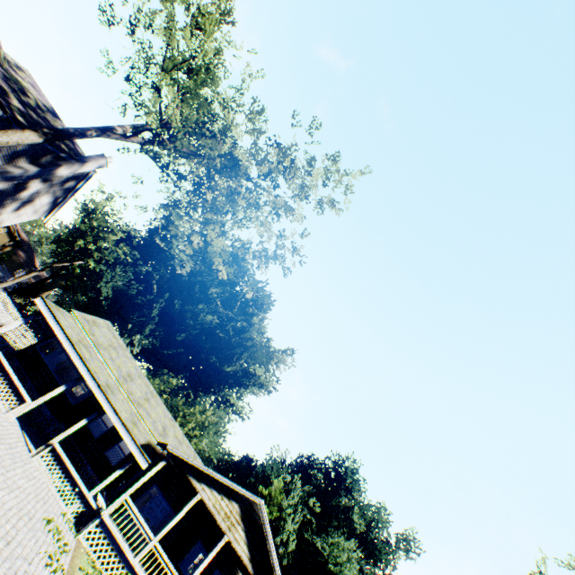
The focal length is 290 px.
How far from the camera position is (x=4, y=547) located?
22.7 ft

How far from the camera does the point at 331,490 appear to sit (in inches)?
1948

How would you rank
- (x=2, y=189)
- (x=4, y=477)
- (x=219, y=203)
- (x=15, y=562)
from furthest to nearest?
(x=2, y=189) > (x=219, y=203) > (x=4, y=477) > (x=15, y=562)

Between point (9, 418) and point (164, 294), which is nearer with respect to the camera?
point (9, 418)

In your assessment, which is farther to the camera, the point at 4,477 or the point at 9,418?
the point at 9,418

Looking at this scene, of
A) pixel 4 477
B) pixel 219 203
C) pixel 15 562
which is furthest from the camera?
pixel 219 203

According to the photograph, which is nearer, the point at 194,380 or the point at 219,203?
the point at 219,203

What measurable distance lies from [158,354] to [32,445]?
37396mm

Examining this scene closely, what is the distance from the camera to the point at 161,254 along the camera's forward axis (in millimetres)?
45844

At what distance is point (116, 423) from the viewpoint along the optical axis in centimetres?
1437

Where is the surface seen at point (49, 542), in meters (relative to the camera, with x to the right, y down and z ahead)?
(-7.75, 8.31, 9.38)

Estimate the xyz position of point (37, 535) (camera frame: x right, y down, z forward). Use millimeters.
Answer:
(-7710, 7627, 8859)

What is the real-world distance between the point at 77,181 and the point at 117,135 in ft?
46.4

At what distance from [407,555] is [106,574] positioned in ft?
158

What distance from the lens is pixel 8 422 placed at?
12.7 meters

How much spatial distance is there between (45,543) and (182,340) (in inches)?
1563

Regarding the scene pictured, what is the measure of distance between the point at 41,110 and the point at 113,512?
28.4 metres

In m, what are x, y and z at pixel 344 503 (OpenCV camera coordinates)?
(9.46, 35.82, 47.66)

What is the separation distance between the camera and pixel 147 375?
74.2 metres

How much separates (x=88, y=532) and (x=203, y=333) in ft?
115

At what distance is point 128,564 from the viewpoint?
1278 cm

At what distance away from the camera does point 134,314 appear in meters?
44.3

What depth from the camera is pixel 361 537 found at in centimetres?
4369
